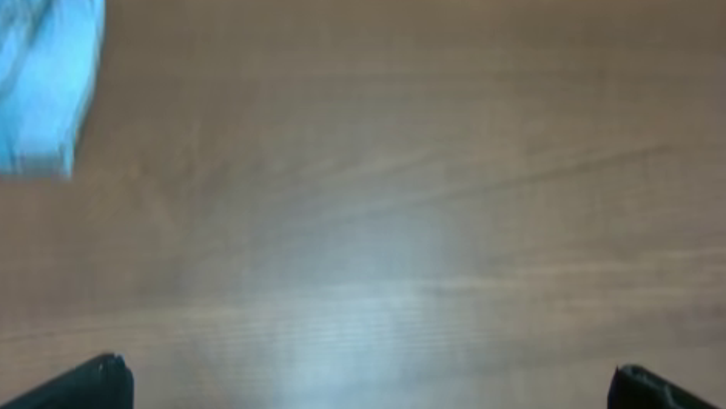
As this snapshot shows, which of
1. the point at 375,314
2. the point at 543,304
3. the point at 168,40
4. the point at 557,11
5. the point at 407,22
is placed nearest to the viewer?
the point at 375,314

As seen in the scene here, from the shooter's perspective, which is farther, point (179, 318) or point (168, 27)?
point (168, 27)

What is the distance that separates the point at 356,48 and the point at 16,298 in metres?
0.355

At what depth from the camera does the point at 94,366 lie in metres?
0.086

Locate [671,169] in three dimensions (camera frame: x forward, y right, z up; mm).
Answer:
(514, 323, 37)

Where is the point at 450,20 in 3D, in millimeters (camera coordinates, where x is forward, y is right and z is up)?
(536, 95, 197)

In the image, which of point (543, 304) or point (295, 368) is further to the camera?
point (543, 304)

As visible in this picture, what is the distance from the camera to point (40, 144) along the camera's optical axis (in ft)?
1.245

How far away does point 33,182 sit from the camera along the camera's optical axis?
38.9 centimetres

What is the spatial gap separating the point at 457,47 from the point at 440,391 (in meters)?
0.341

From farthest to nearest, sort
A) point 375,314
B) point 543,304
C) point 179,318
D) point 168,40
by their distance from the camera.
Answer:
point 168,40
point 543,304
point 375,314
point 179,318

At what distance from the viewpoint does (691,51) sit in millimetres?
590

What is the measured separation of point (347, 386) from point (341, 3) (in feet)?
1.218

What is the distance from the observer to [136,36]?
0.457 meters

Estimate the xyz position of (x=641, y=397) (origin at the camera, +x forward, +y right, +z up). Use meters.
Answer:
(0.083, 0.047, -0.033)

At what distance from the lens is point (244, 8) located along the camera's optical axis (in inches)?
19.36

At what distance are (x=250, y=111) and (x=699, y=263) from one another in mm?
449

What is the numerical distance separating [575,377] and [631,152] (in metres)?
0.245

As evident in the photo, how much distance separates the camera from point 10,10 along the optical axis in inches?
15.52

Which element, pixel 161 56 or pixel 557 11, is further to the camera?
pixel 557 11

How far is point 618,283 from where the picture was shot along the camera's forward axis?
451mm

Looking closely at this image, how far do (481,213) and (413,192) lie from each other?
65 millimetres

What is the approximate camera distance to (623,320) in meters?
0.437
